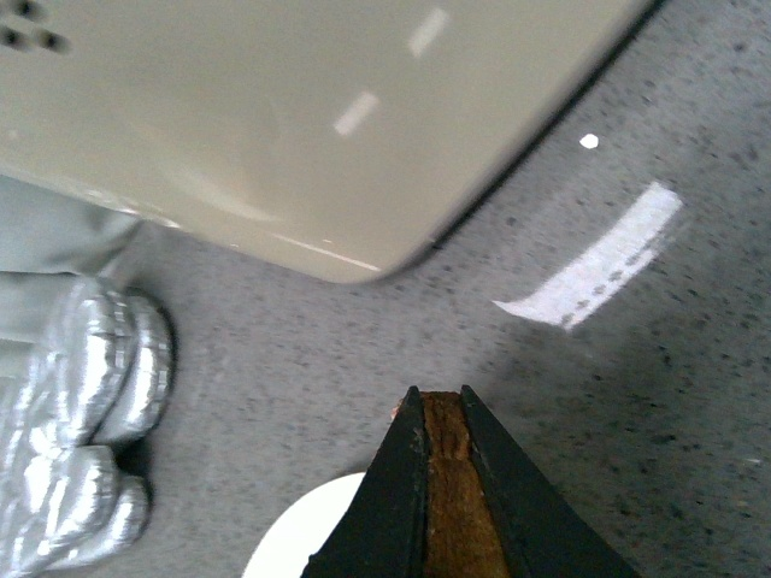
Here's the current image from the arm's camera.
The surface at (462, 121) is 0.05 metres above the counter.
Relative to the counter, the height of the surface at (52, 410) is 0.04 metres.
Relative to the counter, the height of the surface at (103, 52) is 0.13 metres.
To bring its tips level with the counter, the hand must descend 0.07 metres.
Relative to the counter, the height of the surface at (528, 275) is 0.00 metres.
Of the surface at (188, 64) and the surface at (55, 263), the surface at (55, 263) is lower.
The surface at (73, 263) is 0.03 metres above the counter.
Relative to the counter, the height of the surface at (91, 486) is 0.04 metres.
